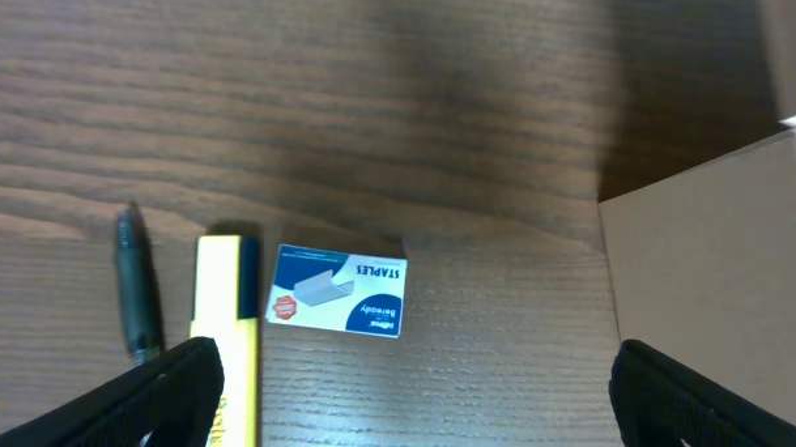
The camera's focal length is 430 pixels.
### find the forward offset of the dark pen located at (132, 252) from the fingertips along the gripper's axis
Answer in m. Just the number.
0.074

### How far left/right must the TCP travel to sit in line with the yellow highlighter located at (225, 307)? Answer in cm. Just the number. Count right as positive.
-7.2

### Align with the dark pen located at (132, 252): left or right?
left

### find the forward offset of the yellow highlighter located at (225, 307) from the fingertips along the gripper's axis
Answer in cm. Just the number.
5.8

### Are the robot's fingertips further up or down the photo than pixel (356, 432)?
up

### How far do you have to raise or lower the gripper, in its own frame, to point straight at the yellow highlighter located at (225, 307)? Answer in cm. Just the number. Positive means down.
3.2

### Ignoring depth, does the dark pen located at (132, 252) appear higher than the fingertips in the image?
yes

